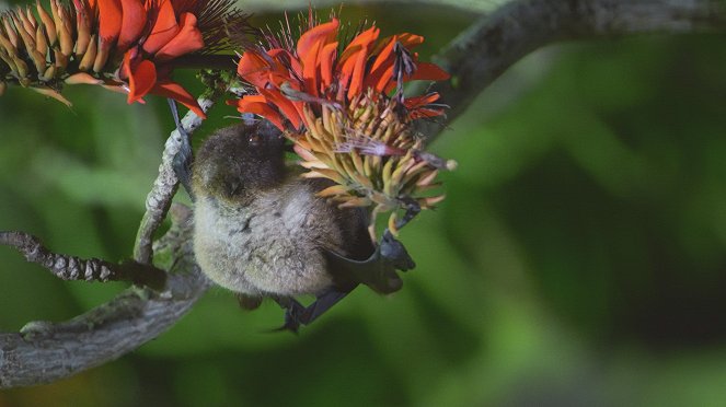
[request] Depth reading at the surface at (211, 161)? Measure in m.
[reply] 0.984 m
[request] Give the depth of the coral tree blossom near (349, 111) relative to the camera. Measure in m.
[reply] 0.877 m
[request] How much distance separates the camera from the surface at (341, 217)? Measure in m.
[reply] 0.957 m
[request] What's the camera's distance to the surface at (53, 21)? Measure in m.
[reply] 0.889 m
